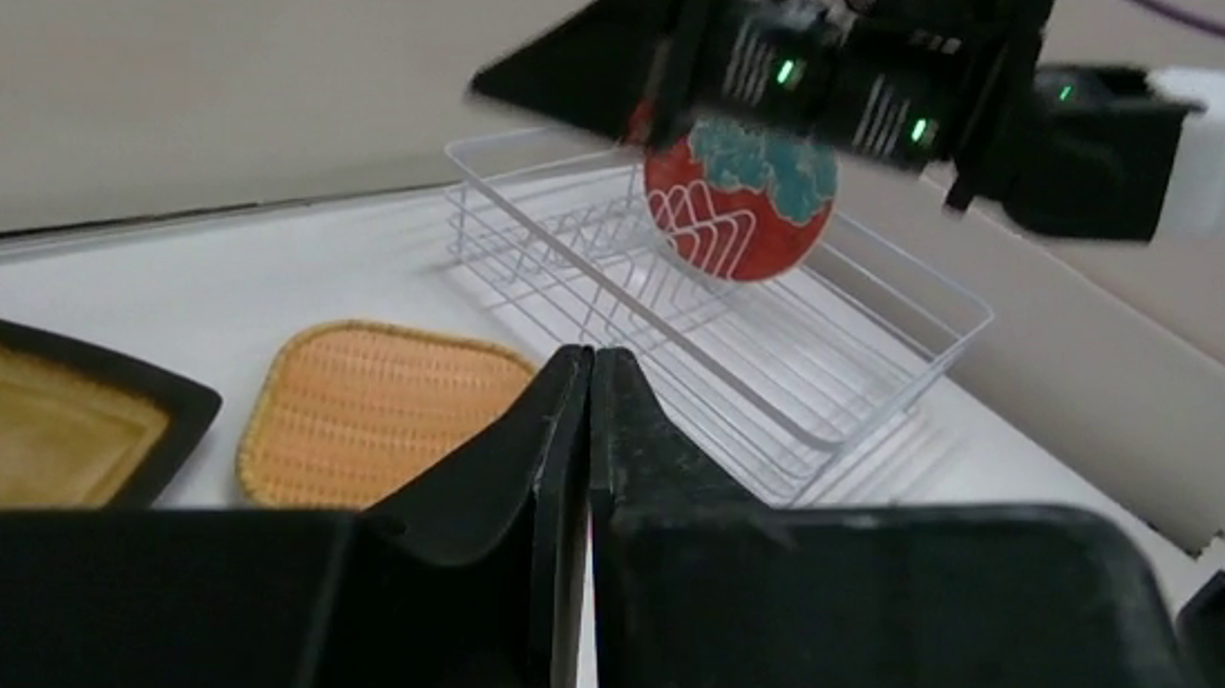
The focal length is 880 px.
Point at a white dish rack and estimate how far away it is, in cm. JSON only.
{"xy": [794, 374], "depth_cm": 79.8}
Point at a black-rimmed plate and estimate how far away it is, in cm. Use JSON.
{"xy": [25, 418], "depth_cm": 50.8}
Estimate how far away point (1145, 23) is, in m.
0.721
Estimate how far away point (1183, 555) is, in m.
0.745
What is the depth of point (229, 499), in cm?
51.8
